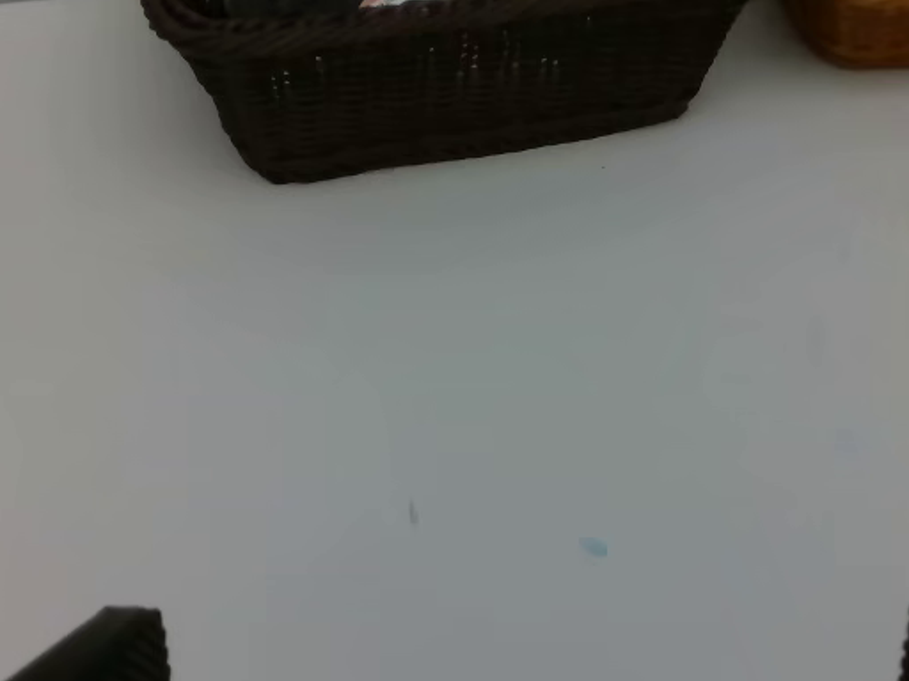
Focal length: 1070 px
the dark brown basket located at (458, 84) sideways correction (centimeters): left 2
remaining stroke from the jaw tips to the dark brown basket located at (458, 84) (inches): 16
